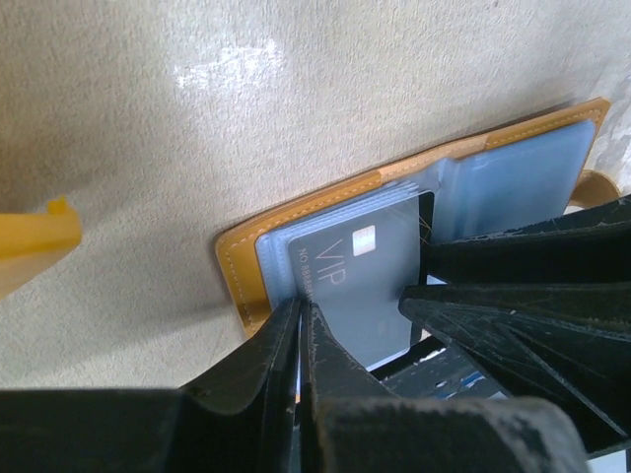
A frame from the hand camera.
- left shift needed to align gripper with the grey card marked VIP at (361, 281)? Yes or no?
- No
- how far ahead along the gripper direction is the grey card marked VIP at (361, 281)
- About 0.5 in
